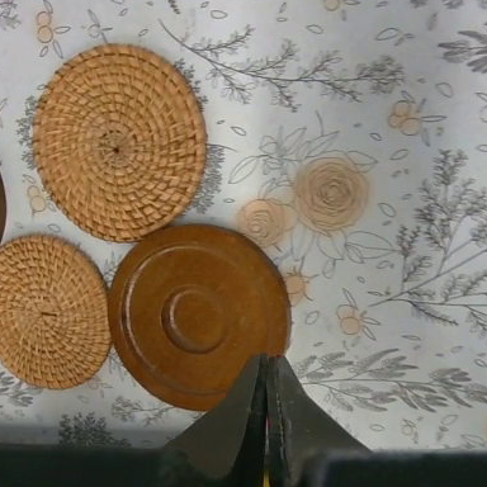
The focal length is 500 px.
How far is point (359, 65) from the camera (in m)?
0.245
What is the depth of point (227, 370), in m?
0.290
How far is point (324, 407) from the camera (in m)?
0.286
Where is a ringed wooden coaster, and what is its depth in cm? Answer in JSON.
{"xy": [197, 296], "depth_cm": 28.5}
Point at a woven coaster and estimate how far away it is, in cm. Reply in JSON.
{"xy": [118, 126], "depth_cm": 27.4}
